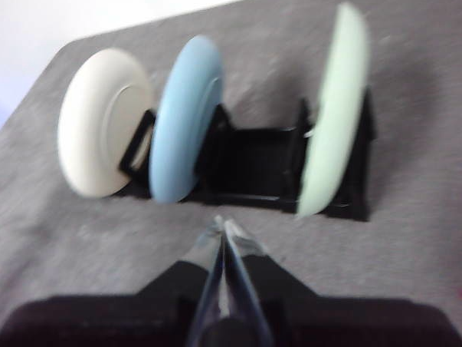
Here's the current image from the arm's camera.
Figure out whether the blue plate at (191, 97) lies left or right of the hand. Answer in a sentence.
The blue plate at (191, 97) is positioned to the gripper's left.

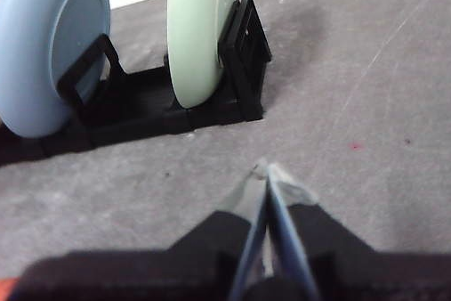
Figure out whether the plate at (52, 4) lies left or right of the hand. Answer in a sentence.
The plate at (52, 4) is positioned to the gripper's left.

